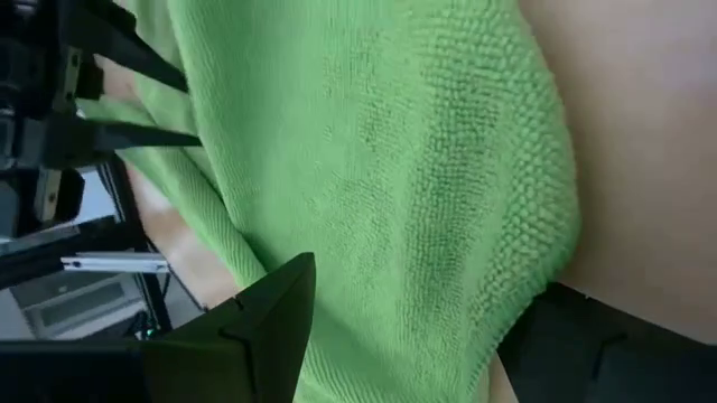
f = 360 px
Need the vertical delta between the gripper's pointing axis and the green cloth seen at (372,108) in end-effector coordinates. Measure in meters.
up by 0.044
By how much, and which way, is the green cloth off to the side of the gripper? Measure in meters.
left by 0.007
How far ahead of the fingertips is the green cloth, measured along the gripper's pointing direction? Measure in meters.
0.023
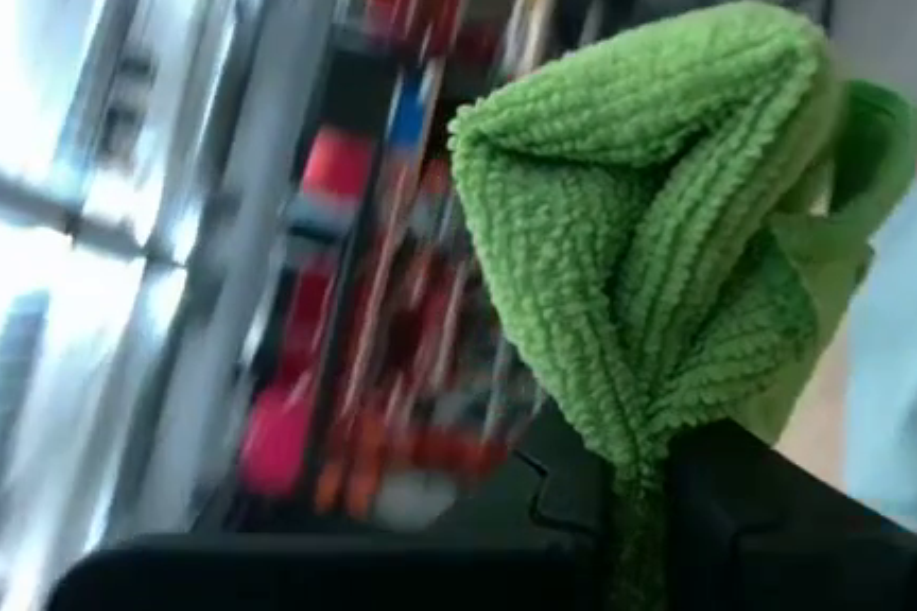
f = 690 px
Need the vertical delta between the gripper's pointing axis and the green towel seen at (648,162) in end-effector coordinates. Measure in meters.
up by 0.040
